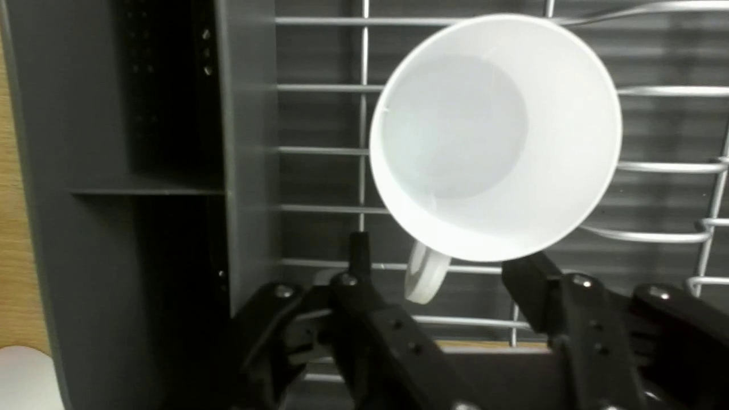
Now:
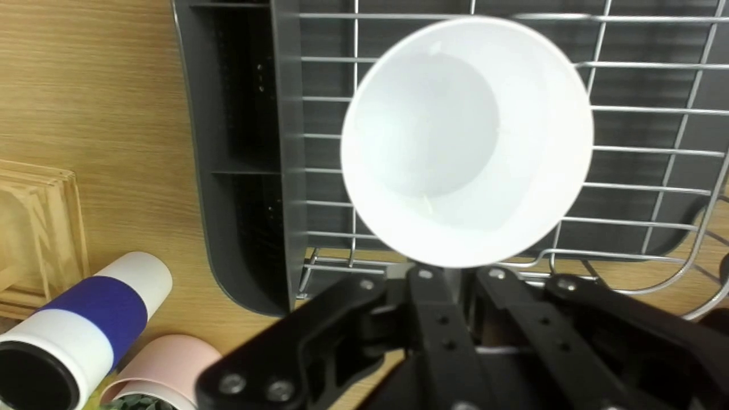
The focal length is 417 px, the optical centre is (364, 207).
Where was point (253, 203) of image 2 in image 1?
[189, 264]
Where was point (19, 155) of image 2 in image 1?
out of view
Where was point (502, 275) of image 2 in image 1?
on the gripper
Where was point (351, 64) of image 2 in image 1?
[357, 32]
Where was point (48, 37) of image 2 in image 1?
out of view
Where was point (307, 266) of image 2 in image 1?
hidden
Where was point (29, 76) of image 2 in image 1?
out of view
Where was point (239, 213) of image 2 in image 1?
[154, 284]
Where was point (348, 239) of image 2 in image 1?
hidden
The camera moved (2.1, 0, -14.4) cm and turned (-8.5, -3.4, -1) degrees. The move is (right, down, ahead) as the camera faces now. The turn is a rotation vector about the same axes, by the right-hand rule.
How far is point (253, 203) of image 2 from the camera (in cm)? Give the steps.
Same point in image 1: (189, 264)
Lens distortion: small
With the camera's turn undone = (189, 264) rotated by (8.5, 3.4, 1) degrees = (218, 198)
Disparity in x = 218 - 253 = -35 px
Pixels from centre = 218 - 364 = -146 px
Depth = (focal length × move right - pixels from centre × move ahead) / disparity = (417 × 2.1 - (-146) × (-14.4)) / (-35) = (875.7 - 2102.4) / (-35) = -1226.7 / (-35) = 35.0 cm
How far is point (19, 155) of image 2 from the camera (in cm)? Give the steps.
Same point in image 1: out of view, so can't triangulate
Depth ≈ 44.4 cm
